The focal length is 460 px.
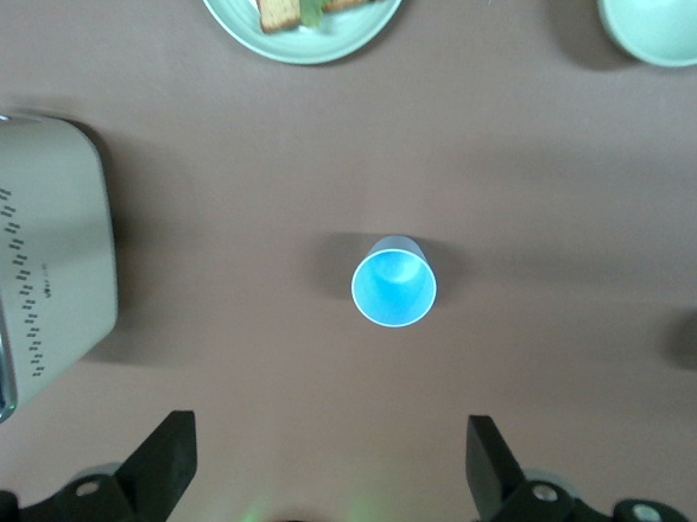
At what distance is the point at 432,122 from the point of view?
44.8cm

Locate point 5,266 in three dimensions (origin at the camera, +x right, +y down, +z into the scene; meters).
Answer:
(-0.266, 0.004, 0.361)

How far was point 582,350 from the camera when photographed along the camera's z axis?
1.689 ft

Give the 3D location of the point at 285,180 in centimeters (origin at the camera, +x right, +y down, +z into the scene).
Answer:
(-6.5, -8.3, 48.1)

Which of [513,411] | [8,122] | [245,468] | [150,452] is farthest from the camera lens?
[245,468]

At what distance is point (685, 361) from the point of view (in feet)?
1.666

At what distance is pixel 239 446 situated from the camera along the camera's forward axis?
0.606 m

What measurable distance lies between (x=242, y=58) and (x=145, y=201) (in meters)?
0.184

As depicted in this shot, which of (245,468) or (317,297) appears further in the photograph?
(245,468)

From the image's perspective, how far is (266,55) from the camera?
1.372 ft

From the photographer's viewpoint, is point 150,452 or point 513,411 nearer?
point 150,452

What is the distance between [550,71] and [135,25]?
0.395 m

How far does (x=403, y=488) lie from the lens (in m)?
0.605

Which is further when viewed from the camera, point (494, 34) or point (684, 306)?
point (684, 306)

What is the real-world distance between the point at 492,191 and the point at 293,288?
0.238m

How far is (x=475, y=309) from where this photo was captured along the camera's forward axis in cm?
51.0

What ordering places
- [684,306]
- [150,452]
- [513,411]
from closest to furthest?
[150,452] → [684,306] → [513,411]

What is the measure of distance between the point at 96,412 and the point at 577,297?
613mm

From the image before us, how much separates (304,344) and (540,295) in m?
0.274

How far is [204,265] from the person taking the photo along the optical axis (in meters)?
0.522

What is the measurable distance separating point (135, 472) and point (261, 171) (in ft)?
1.292

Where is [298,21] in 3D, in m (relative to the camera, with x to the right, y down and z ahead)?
(-0.044, -0.214, 0.413)

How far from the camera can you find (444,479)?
0.594 meters
